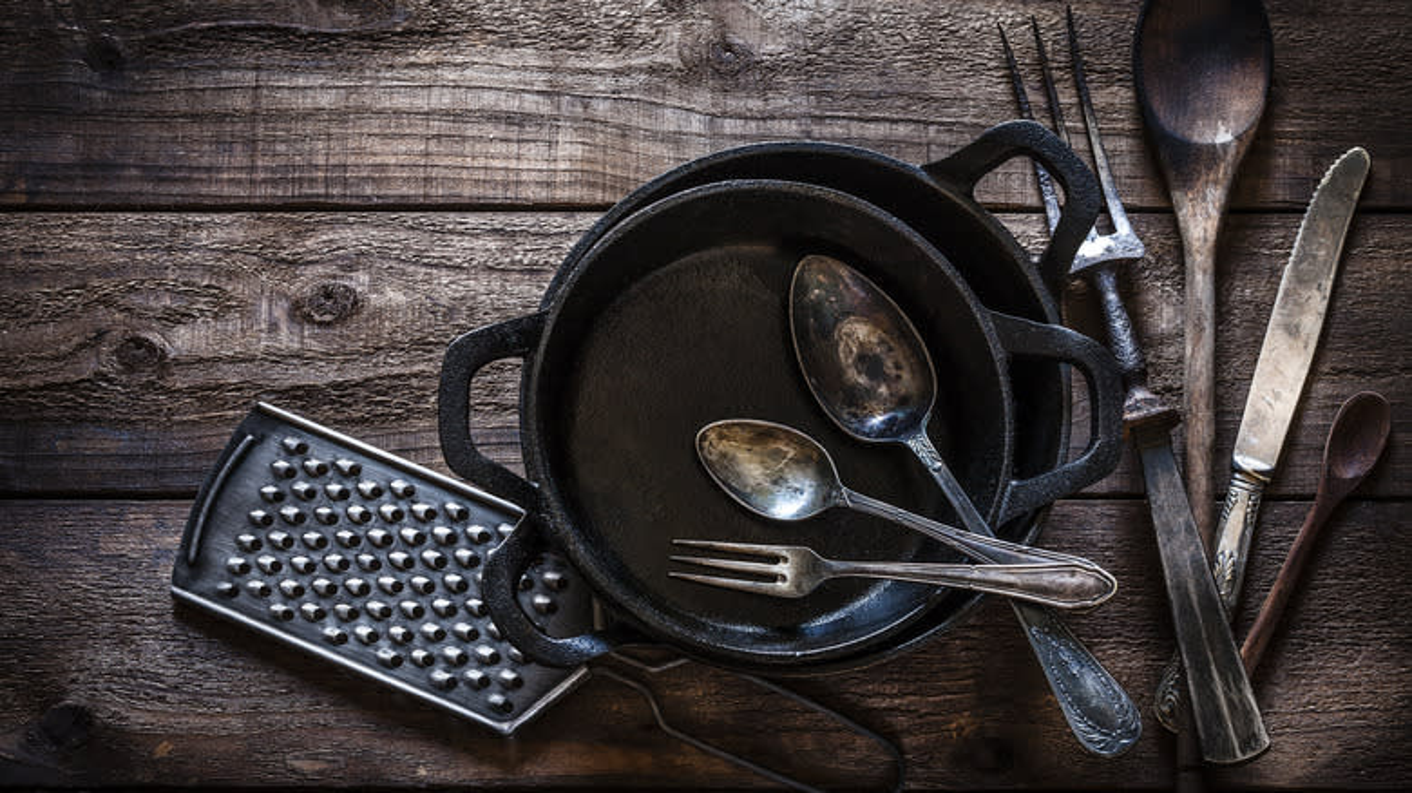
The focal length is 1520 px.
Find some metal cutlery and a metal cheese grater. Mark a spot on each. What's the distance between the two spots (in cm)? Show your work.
Metal cutlery: pixel (1277, 386), depth ≈ 57.6 cm
Metal cheese grater: pixel (372, 567), depth ≈ 55.9 cm
Offset across the image ≈ 34.6 cm
Depth offset = 57.6 − 55.9 = 1.7 cm
Straight-line distance = √(offset across the image² + depth offset²) = √(34.6² + 1.7²) = 34.6 cm
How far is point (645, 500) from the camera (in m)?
0.549
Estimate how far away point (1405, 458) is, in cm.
58.3
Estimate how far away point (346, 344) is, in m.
0.584
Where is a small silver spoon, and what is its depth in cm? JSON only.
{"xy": [898, 411], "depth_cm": 54.7}
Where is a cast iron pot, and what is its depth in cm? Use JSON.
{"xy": [583, 484], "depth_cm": 55.0}
